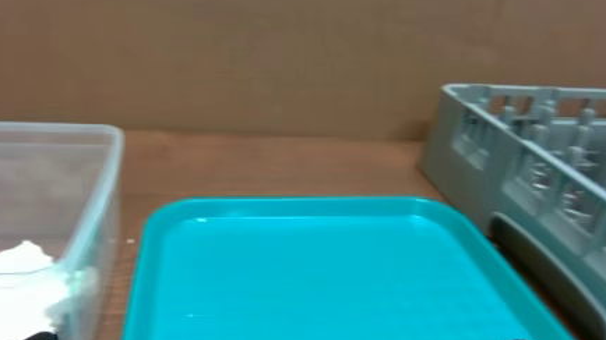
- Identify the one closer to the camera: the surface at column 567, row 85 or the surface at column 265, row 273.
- The surface at column 265, row 273.
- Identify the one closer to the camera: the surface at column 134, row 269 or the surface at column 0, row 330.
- The surface at column 0, row 330.
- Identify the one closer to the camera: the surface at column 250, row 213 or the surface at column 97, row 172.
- The surface at column 97, row 172.
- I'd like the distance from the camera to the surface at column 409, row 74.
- 61.2 centimetres.
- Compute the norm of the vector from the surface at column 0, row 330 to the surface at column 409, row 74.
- 53.3 centimetres.
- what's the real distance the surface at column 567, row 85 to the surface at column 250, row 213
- 49.9 centimetres.
